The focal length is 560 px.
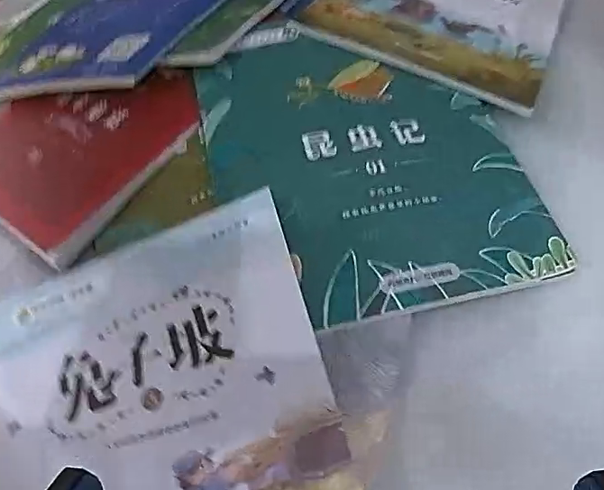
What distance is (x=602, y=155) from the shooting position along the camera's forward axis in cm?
30.0

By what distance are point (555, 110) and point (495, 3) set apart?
0.453 ft

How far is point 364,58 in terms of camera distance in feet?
1.134

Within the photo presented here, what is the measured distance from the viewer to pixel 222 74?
0.339 meters

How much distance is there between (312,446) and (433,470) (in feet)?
0.168

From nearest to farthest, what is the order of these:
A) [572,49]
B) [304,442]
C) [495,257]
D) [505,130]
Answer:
[304,442] → [495,257] → [505,130] → [572,49]

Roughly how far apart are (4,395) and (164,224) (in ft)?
0.404

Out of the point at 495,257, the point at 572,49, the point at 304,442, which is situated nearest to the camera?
the point at 304,442

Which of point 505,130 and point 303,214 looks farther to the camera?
point 505,130

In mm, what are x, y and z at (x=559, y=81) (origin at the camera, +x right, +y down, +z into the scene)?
(175, -118, 342)

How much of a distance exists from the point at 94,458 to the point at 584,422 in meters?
0.218

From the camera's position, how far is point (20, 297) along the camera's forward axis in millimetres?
280

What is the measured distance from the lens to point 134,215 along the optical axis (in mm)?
298

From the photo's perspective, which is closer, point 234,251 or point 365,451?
point 365,451

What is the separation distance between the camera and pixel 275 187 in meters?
0.284

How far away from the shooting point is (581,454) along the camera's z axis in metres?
0.201

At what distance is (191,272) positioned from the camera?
0.872 ft

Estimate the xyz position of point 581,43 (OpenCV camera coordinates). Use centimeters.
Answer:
(21.3, -16.4, 37.3)

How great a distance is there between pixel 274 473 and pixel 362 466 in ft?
0.121

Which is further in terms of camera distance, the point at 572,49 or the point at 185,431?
the point at 572,49

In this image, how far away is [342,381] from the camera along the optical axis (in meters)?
0.234

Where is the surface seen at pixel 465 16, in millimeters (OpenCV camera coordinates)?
(121, -178, 386)

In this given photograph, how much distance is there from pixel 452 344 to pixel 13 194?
26.9cm
